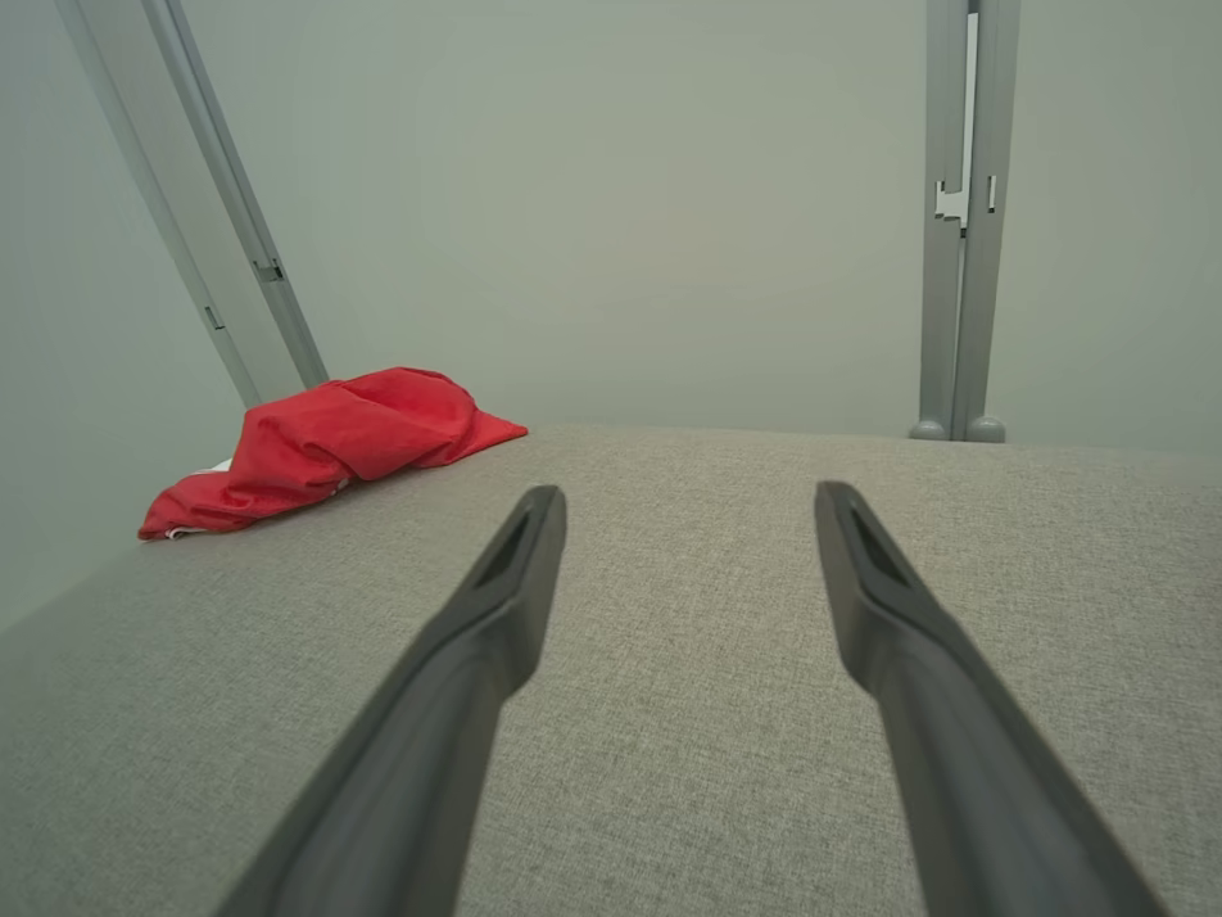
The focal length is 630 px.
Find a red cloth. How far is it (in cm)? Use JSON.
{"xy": [390, 420], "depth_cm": 45.6}
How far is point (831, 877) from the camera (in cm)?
18.5
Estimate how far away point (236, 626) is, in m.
0.339
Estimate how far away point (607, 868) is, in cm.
20.3
